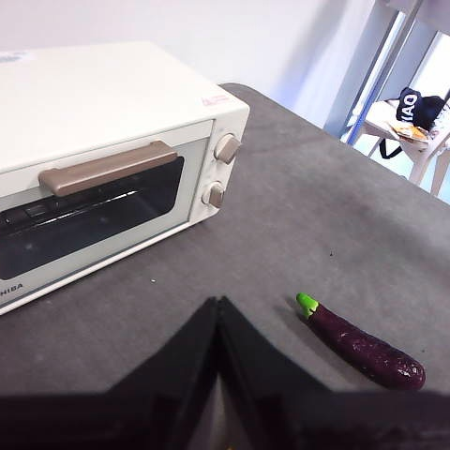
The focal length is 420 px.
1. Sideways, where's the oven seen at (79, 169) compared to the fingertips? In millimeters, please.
Best guess: 122mm to the left.
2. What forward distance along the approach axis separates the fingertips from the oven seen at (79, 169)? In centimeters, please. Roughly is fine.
Roughly 26cm.
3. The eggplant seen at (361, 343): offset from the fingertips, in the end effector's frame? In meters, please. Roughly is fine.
Shift 0.17m to the right, 0.24m down and 0.32m forward.
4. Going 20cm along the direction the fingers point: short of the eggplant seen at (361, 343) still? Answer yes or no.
yes
